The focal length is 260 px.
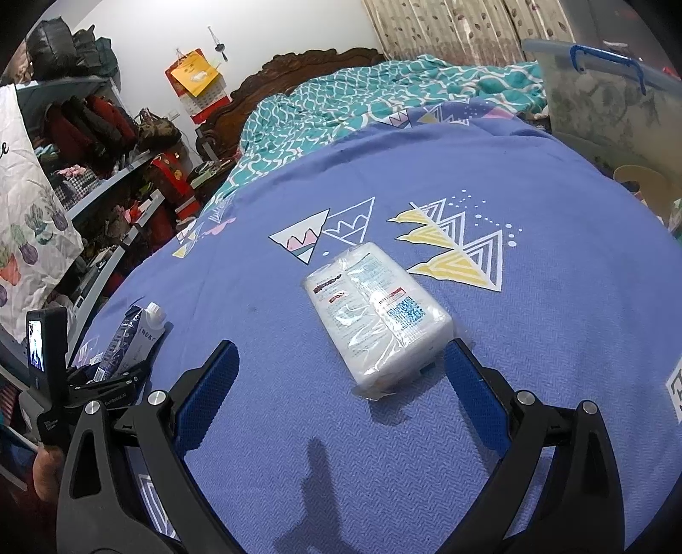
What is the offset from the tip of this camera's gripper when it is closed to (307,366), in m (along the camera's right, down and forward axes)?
(-0.025, 0.029, 0.049)

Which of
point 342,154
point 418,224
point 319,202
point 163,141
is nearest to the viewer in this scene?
point 418,224

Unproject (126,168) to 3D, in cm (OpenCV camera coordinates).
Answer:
(-149.8, -73.4, 126.6)

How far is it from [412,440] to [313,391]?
0.237ft

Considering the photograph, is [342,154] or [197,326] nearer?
[197,326]

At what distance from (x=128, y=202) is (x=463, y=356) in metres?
2.045

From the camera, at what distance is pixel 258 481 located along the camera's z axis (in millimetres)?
123

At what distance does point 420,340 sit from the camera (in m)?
0.127

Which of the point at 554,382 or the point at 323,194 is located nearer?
the point at 554,382

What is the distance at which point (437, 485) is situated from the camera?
9.3 centimetres

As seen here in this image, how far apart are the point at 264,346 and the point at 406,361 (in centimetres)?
12.6

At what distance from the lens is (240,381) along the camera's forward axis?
187 millimetres

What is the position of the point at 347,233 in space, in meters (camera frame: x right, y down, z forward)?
(0.007, -0.043, 0.282)

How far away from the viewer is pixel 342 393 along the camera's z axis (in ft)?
0.504

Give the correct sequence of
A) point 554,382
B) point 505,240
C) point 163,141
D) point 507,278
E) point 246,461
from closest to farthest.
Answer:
point 554,382, point 246,461, point 507,278, point 505,240, point 163,141

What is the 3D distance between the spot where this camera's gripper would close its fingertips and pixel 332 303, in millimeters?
37

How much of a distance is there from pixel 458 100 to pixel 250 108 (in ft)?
6.406

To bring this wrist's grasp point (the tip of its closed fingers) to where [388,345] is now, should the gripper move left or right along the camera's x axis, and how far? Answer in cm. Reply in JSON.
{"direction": "right", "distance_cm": 2.3}

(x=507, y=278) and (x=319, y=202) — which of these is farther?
(x=319, y=202)

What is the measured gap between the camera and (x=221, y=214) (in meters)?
0.537

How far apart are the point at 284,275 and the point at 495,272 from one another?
198mm

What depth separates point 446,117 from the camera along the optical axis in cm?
43.7

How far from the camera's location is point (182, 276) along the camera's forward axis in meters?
0.383

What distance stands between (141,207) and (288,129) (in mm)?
1158

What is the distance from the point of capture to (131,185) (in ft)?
4.648

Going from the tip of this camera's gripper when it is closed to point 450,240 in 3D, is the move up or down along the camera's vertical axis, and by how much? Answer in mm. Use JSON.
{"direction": "up", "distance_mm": 65}

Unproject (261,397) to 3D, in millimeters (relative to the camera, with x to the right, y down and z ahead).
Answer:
(-58, 90, 171)
